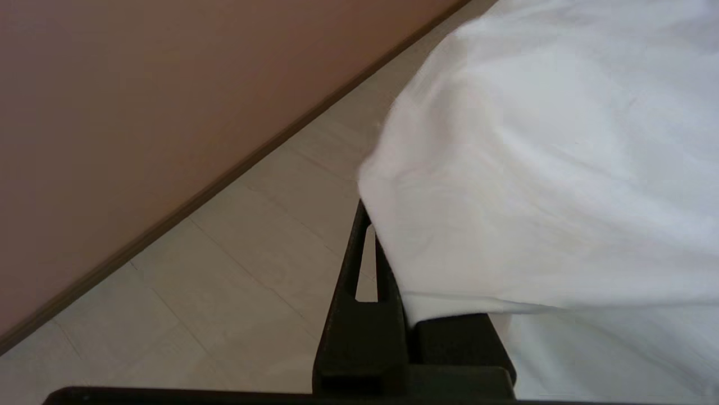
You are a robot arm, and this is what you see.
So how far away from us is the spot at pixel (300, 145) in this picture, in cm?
It's roughly 125.6 cm from the lens.
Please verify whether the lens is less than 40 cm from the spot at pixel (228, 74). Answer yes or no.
no
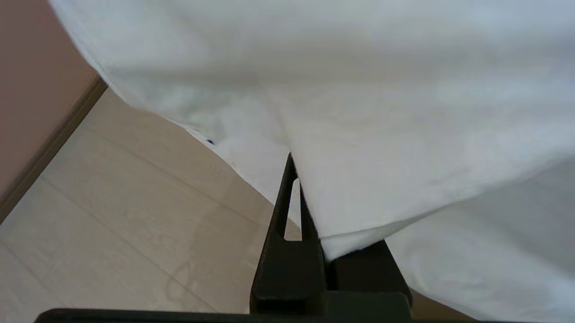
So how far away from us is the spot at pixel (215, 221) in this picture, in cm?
It's roughly 68.1 cm from the lens.
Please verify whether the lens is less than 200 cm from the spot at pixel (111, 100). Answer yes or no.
yes
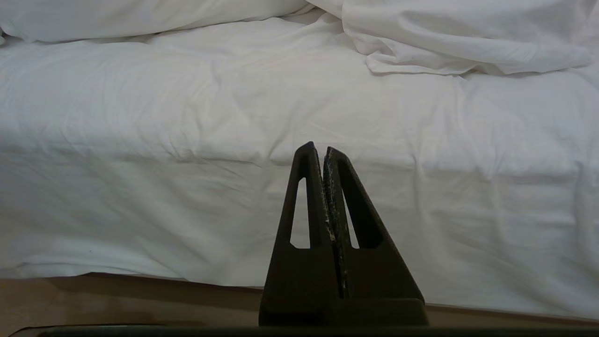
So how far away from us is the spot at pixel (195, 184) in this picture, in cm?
It's roughly 34.9 cm from the lens.
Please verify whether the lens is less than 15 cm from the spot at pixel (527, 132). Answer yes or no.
no
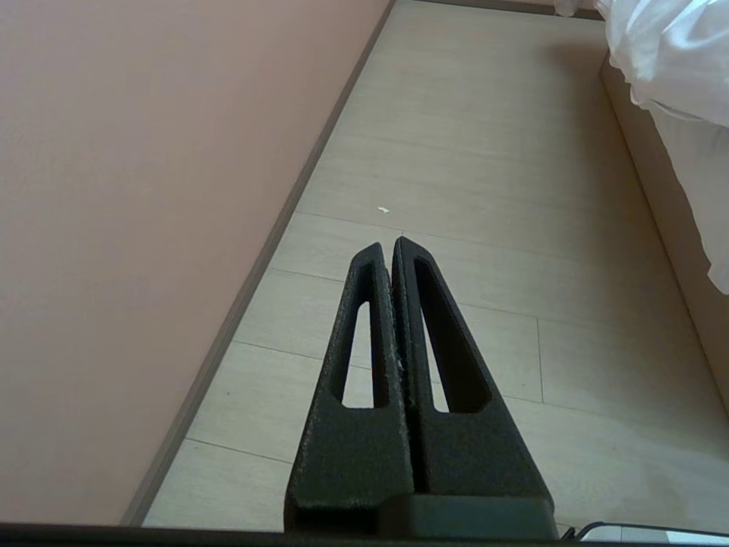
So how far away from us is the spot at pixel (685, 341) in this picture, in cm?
It's roughly 96.6 cm from the lens.
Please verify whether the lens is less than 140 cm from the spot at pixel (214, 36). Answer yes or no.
yes
